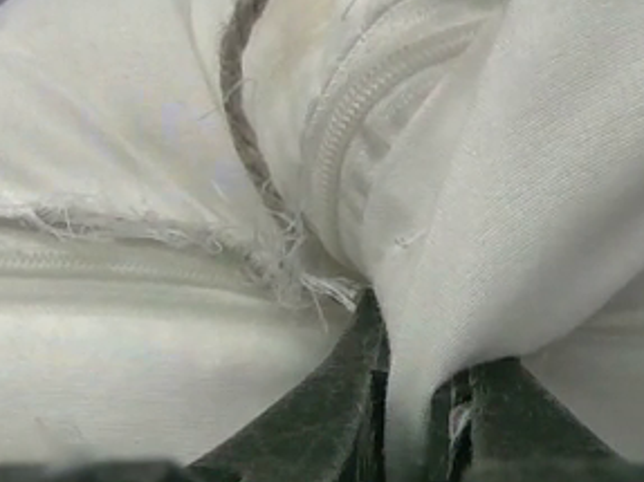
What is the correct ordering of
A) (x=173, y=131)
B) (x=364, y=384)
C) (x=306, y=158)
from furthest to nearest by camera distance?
(x=173, y=131)
(x=306, y=158)
(x=364, y=384)

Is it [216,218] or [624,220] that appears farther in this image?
[216,218]

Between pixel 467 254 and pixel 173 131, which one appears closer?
pixel 467 254

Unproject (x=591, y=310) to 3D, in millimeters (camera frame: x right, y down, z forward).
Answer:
(34, 9, 109)

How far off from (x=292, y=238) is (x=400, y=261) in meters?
0.03

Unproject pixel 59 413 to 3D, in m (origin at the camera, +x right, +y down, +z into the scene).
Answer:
(-0.040, 0.027, 0.148)

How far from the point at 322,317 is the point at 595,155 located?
0.06 metres

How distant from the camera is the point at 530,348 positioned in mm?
107

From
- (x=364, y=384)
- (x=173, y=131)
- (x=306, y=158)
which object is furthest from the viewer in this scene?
(x=173, y=131)

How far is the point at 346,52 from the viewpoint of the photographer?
123 millimetres

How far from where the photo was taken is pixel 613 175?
102 mm

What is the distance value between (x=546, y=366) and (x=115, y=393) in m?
0.07

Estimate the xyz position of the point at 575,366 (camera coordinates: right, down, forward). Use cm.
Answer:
(3.7, 1.8, 12.6)

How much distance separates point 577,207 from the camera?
4.03 inches

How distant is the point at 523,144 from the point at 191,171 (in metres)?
0.07

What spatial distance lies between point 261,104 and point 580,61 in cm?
5.5

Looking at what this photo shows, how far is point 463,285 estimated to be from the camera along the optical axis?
0.10m

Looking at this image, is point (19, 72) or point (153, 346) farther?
point (19, 72)

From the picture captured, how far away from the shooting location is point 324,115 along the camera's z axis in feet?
0.41

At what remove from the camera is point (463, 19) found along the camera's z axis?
113mm

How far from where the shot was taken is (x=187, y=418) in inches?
5.63

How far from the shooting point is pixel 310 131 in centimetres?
12.8

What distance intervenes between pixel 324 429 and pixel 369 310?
0.139ft
